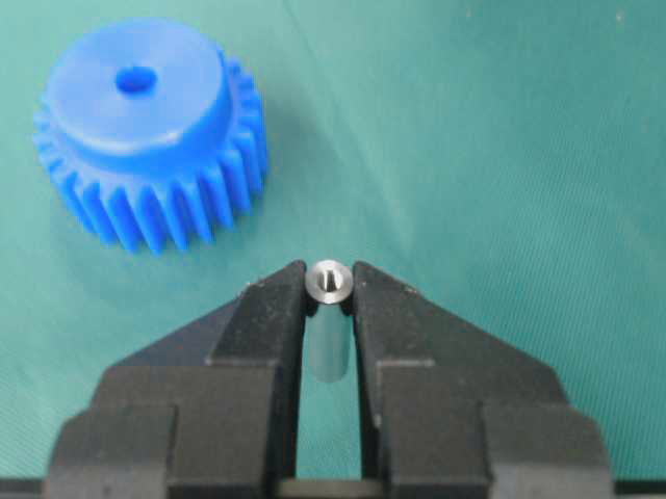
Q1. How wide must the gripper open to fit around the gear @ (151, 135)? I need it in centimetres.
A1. 7.7 centimetres.

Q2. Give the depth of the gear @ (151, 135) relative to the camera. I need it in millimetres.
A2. 217 millimetres.

